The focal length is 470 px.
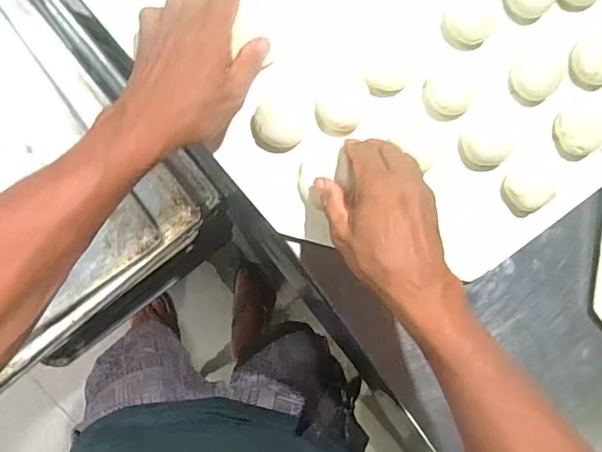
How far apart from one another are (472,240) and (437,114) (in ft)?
0.41

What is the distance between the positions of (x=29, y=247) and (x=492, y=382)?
308 millimetres

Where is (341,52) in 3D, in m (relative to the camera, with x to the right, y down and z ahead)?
(0.036, -0.158, 0.450)

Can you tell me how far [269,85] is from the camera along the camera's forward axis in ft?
1.41

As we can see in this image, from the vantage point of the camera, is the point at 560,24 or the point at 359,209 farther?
the point at 560,24

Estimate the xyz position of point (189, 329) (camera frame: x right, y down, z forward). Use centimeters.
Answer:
(-29.5, 27.7, 119.9)

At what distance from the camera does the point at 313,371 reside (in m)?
0.64

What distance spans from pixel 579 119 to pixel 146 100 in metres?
0.40

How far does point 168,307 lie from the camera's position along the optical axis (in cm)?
117.8

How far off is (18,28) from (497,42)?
477mm

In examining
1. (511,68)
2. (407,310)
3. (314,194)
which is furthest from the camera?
(511,68)

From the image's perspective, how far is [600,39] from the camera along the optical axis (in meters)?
0.47

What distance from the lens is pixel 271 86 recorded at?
43.0 centimetres

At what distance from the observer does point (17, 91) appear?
0.50 metres

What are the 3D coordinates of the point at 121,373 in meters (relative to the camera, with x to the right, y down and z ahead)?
(-0.249, 0.205, 0.616)

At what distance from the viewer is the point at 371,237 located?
351mm

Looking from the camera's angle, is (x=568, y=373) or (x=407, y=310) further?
(x=568, y=373)

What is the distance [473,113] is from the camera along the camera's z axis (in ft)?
1.50

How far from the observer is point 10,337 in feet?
0.85

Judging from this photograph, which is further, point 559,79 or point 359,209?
point 559,79

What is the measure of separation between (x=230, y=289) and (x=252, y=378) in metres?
0.59

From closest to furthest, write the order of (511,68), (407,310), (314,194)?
(407,310), (314,194), (511,68)

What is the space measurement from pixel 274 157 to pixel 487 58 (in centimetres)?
22.4
